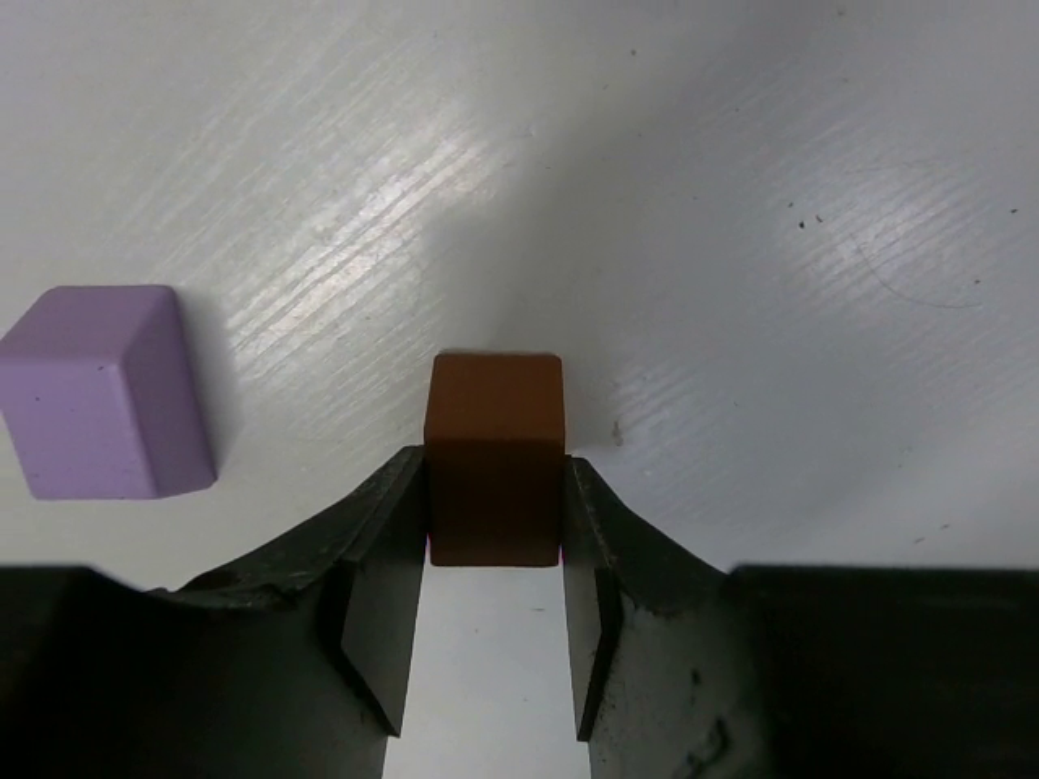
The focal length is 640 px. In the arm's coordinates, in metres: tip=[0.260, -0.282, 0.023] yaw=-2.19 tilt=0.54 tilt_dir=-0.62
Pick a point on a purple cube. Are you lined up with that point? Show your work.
Purple cube: pixel (107, 390)
Spot straight below the gripper: (493, 466)
Gap right in the picture ≈ -0.079 m
Gap up in the picture ≈ 0.022 m
Picture right, in the arm's axes = (cos(yaw), sin(yaw)) = (cos(-2.19), sin(-2.19)) = (-0.580, -0.814)
Picture up, in the arm's axes = (-sin(yaw), cos(yaw)) = (0.814, -0.580)
Move = gap right × picture right + gap up × picture up = -0.079 × (-0.580, -0.814) + 0.022 × (0.814, -0.580) = (0.064, 0.052) m
Goal = tip + move = (0.260, -0.282) + (0.064, 0.052) = (0.324, -0.230) m
Length of the move = √(0.064² + 0.052²) = 0.082 m
Lined up (within 0.02 m)? 0.082 ≥ 0.02, so no
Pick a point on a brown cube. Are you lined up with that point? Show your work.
Brown cube: pixel (497, 413)
Spot straight below the gripper: (493, 466)
Gap right in the picture ≈ 0.001 m
Gap up in the picture ≈ 0.016 m
Picture right, in the arm's axes = (cos(yaw), sin(yaw)) = (cos(-2.19), sin(-2.19)) = (-0.580, -0.814)
Picture up, in the arm's axes = (-sin(yaw), cos(yaw)) = (0.814, -0.580)
Move = gap right × picture right + gap up × picture up = 0.001 × (-0.580, -0.814) + 0.016 × (0.814, -0.580) = (0.012, -0.010) m
Goal = tip + move = (0.260, -0.282) + (0.012, -0.010) = (0.272, -0.292) m
Length of the move = √(0.012² + (-0.010)²) = 0.016 m
Lined up (within 0.02 m)? 0.016 < 0.02, so yes
